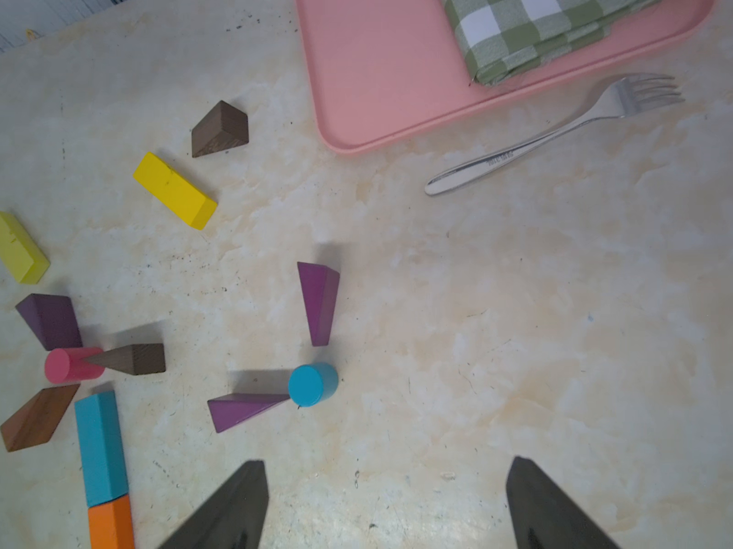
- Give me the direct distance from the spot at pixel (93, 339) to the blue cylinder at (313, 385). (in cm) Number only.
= 26.1
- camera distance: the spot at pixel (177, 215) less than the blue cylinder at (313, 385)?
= no
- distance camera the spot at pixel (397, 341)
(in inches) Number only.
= 9.6
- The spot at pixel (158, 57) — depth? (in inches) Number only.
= 14.3
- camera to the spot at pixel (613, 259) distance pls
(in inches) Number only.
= 8.2
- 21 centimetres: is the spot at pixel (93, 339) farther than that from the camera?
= yes
